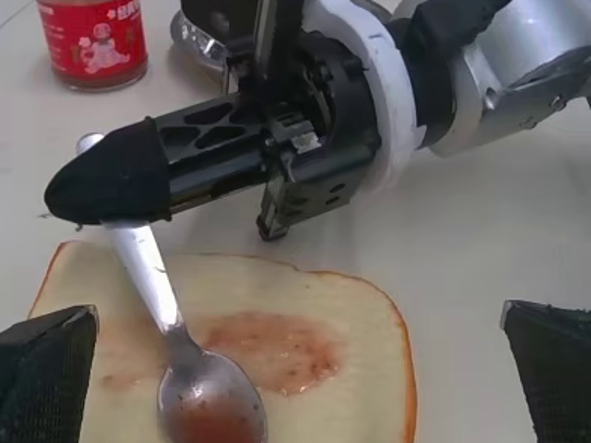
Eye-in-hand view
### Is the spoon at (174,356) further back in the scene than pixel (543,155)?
no

